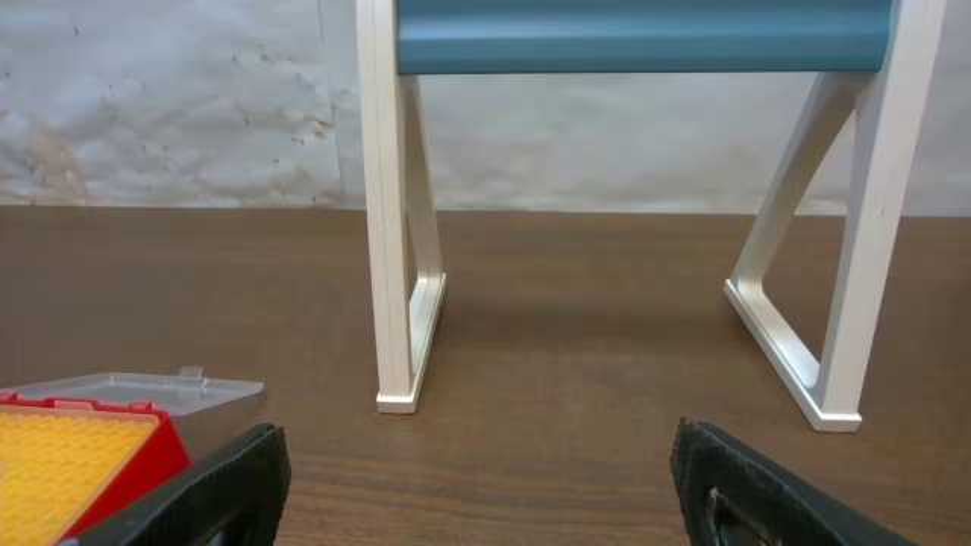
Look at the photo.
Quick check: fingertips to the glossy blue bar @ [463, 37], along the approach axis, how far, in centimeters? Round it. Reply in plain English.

Measured along the approach axis, the fingertips are short of the glossy blue bar @ [463, 37] by 23 centimeters.

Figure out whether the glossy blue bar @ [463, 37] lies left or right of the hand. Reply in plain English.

The glossy blue bar @ [463, 37] lies to the gripper's left.

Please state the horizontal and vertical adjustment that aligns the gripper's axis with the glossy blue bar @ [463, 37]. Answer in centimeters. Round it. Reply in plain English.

The alignment correction needed for the glossy blue bar @ [463, 37] in the tool frame is 2 centimeters to the left and 6 centimeters up.

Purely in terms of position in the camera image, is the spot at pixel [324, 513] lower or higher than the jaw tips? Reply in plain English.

The spot at pixel [324, 513] is lower in the camera image.

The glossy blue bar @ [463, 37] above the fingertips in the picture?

Yes.

